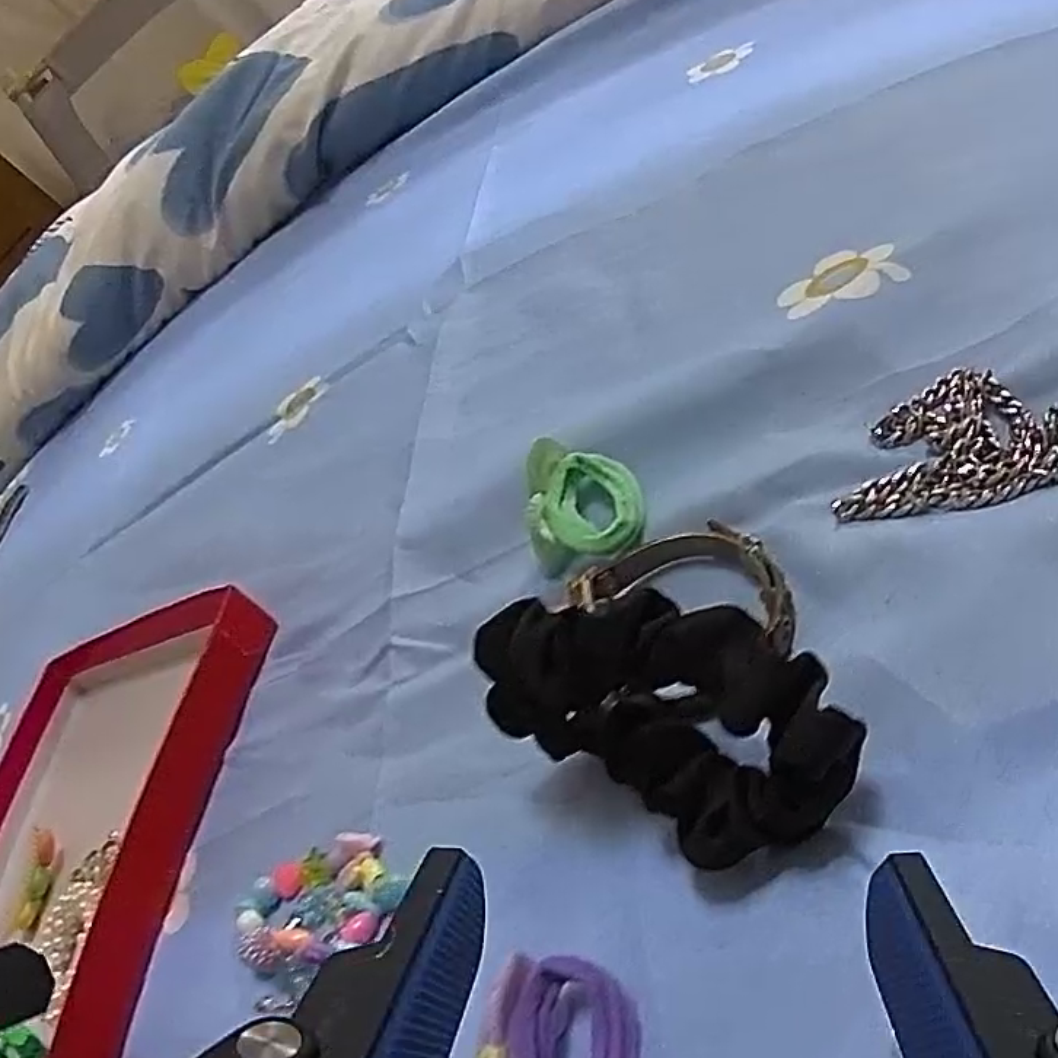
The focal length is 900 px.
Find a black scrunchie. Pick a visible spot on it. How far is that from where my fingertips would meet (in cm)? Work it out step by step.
Where the fingertips would meet: at (672, 887), depth ≈ 12.9 cm
Black scrunchie: at (577, 679), depth ≈ 19.1 cm
Ahead = object depth − fingertip depth = 19.1 − 12.9 = 6.2 cm
Right of the fingertips ≈ -2.0 cm
Down from the fingertips ≈ -2.8 cm
Straight-line distance = √(ahead² + right² + down²) = √(6.2² + (-2.0)² + (-2.8)²) = 7.1 cm
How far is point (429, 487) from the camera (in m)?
0.348
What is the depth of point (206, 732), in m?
0.316
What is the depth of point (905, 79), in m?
0.370
